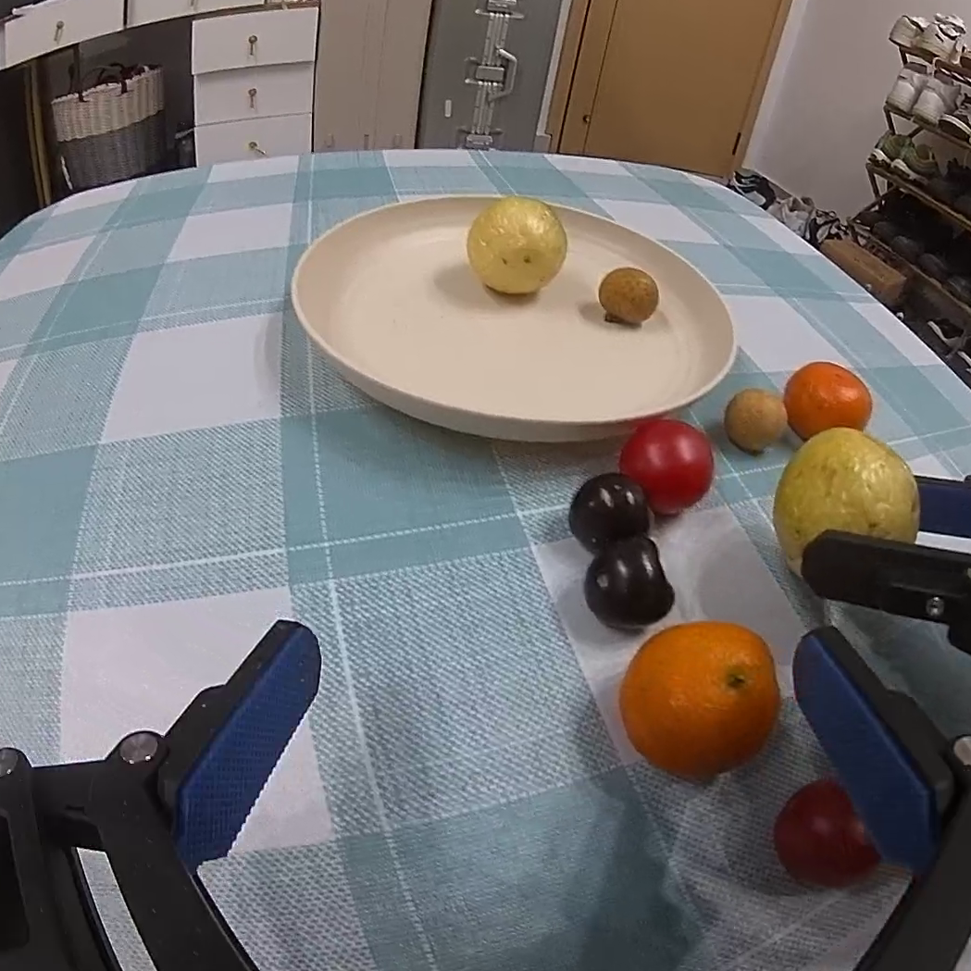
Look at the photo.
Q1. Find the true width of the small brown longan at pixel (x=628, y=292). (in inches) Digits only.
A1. 1.3

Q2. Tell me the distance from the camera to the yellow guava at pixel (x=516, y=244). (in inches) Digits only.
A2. 11.0

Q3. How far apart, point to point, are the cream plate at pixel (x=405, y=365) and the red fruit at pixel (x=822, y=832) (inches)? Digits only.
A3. 9.6

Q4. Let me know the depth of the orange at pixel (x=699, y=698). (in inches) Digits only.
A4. 5.3

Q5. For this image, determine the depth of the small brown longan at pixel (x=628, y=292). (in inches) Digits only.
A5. 11.7

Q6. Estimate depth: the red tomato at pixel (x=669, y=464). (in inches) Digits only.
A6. 8.1

